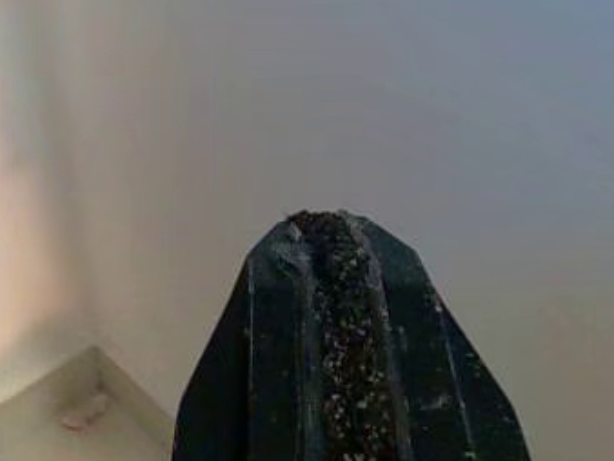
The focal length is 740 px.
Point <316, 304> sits 8 centimeters from the camera.
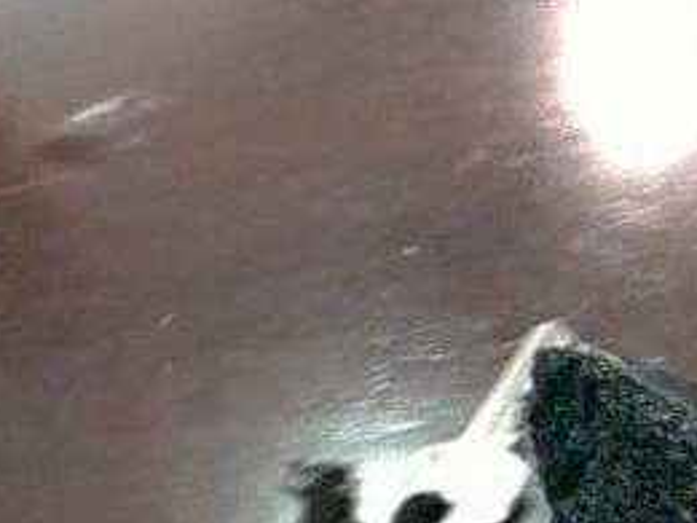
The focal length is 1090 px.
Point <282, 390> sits 22 centimeters from the camera.
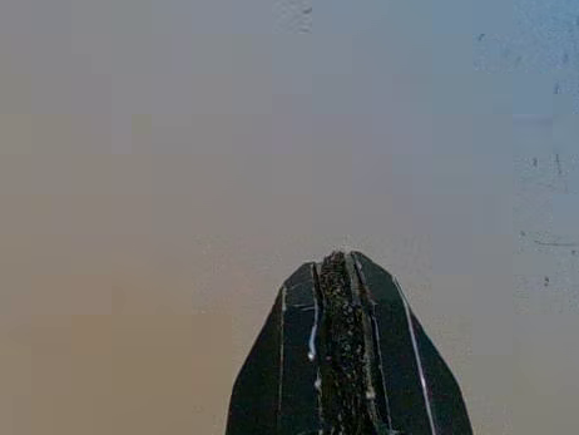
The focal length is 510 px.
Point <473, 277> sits 23 centimeters from the camera.
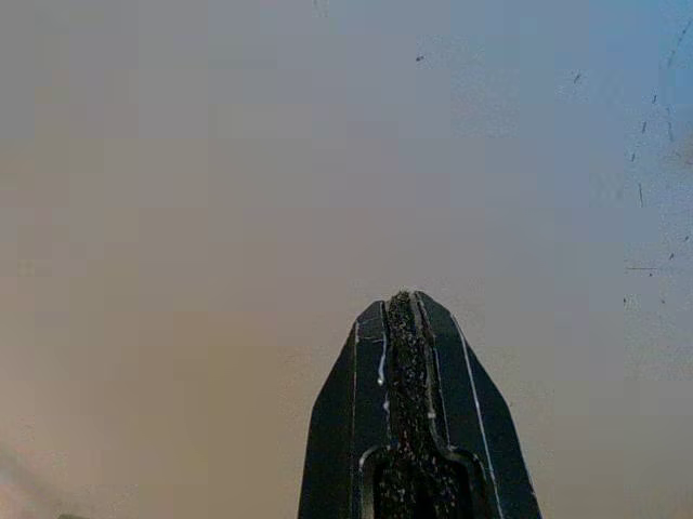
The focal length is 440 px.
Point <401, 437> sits 7 centimeters from the camera.
